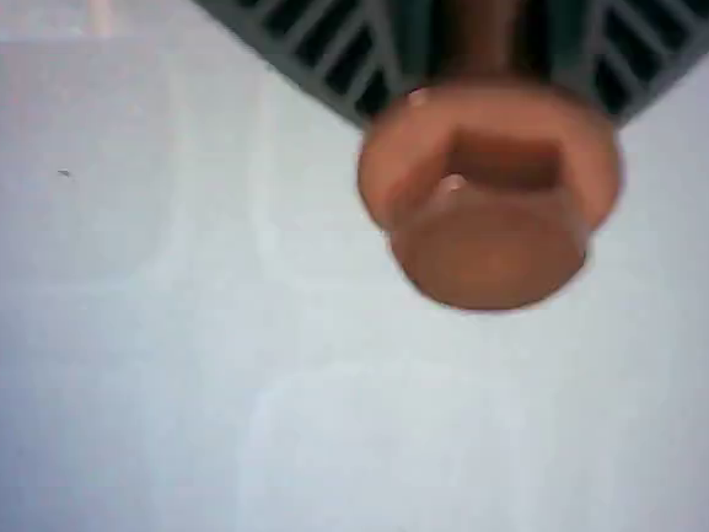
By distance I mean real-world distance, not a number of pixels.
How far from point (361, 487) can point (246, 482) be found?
5.6cm

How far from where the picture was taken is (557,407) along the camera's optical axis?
263 millimetres

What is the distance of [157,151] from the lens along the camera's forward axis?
0.225m

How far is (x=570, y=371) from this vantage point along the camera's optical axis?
0.258 meters

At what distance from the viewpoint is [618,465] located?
0.893ft

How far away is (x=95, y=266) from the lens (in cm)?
23.8

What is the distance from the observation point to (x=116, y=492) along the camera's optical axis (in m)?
0.272

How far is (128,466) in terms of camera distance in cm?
26.8

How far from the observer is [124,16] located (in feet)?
0.689

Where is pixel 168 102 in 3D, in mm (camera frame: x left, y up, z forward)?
(74, 65, 219)

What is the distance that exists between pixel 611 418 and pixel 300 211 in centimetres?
17.2

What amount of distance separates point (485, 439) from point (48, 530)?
0.223 metres

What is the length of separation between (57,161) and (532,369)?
22.3cm

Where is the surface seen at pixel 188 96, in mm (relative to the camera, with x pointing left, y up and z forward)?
(66, 67, 219)
